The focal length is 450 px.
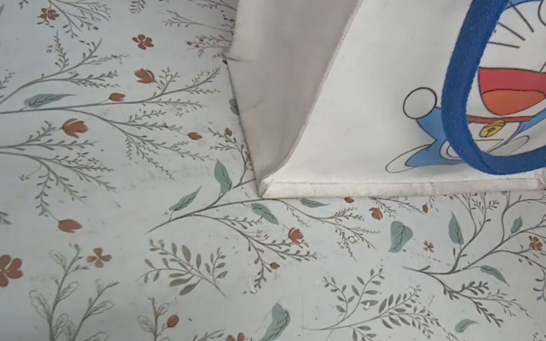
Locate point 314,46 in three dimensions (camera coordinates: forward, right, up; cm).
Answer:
(27.7, 2.6, 6.9)

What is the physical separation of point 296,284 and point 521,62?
0.634ft

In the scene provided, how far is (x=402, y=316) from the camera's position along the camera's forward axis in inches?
11.59

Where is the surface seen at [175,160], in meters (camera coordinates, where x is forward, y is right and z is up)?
(0.326, -0.067, 0.005)

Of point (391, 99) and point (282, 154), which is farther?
point (282, 154)

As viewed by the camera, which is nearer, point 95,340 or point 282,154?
point 95,340

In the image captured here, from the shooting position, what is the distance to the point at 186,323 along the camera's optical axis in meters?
0.256

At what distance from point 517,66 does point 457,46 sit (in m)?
0.062

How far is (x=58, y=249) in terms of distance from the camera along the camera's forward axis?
10.42 inches

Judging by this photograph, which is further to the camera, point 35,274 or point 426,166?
point 426,166

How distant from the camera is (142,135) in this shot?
332 mm

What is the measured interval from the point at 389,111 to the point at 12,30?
0.915 ft

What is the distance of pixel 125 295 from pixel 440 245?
23.4 cm

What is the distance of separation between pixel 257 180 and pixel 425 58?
0.140 m

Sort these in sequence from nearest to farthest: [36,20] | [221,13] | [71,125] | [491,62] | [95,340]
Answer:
1. [95,340]
2. [491,62]
3. [71,125]
4. [36,20]
5. [221,13]

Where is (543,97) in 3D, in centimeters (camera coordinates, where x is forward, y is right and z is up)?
(30.6, 19.2, 4.9)

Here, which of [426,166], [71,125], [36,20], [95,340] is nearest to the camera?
[95,340]

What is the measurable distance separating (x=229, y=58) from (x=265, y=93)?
7.5 cm

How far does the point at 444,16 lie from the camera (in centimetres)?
24.3

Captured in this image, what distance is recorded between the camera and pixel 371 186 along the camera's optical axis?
350 millimetres

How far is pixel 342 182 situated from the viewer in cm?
33.8

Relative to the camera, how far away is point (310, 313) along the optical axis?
27.9 centimetres

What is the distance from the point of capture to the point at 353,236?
1.070 ft
